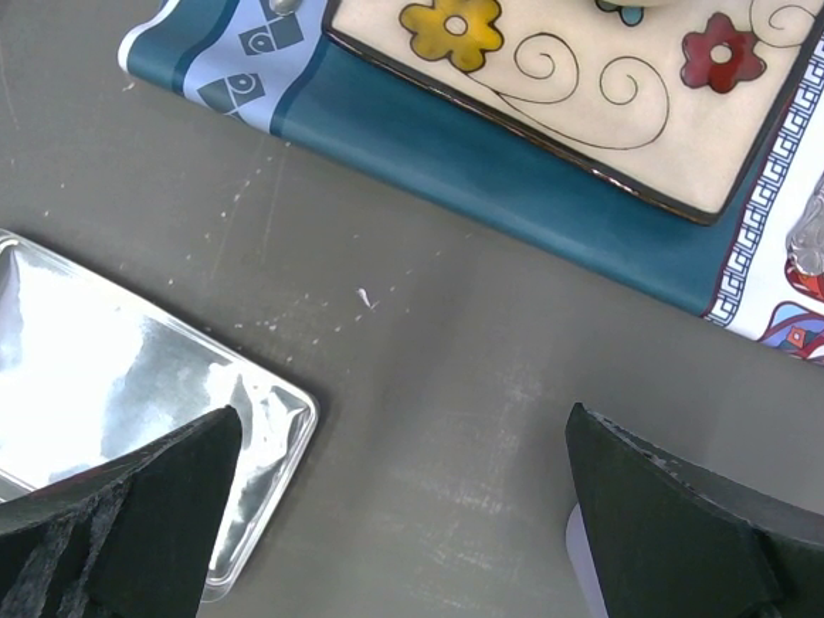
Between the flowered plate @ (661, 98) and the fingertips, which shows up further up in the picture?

the flowered plate @ (661, 98)

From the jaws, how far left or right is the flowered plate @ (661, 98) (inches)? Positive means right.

5

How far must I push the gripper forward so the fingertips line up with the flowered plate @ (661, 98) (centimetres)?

18

